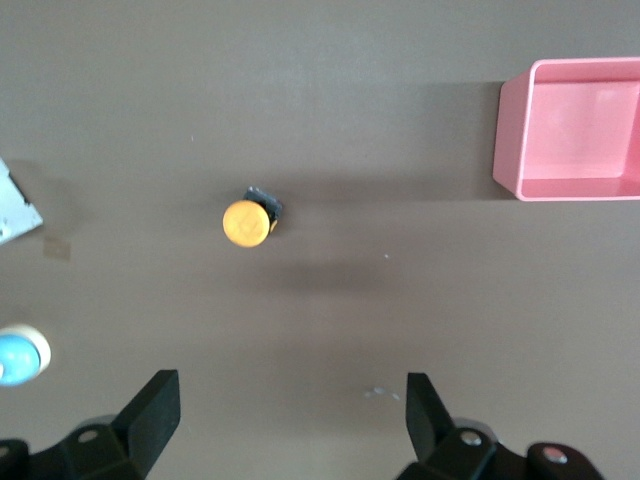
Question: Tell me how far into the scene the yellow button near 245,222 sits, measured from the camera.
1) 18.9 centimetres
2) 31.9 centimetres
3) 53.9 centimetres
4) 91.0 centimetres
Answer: 2) 31.9 centimetres

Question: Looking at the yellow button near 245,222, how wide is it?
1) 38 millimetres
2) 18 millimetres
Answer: 1) 38 millimetres

